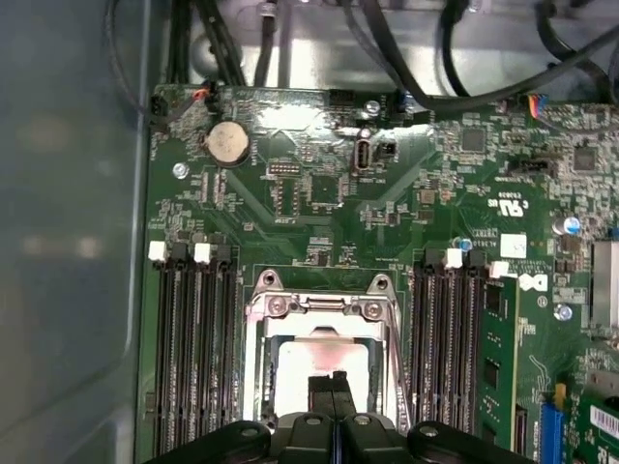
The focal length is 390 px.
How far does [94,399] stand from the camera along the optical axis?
15.4 cm

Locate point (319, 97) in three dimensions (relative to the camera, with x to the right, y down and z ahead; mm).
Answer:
(6, -70, 193)

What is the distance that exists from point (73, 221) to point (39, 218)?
19 mm

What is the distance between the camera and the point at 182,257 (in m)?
0.172

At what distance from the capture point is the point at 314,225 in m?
0.191

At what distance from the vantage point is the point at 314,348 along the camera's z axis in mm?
182

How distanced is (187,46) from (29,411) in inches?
7.23

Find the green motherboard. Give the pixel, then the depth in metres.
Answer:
(319, 212), 0.192 metres

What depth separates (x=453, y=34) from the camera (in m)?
0.207

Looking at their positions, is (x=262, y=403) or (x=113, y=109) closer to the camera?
(x=113, y=109)

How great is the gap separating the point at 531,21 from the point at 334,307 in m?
0.190

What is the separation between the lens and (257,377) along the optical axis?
0.187 metres

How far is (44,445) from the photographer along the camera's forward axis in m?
0.125

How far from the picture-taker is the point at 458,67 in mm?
207

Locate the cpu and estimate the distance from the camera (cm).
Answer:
(295, 372), 18.1 cm

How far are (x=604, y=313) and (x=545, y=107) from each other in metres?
0.106

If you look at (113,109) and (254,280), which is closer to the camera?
(113,109)

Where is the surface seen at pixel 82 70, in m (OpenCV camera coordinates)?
(-0.081, -0.060, 0.137)
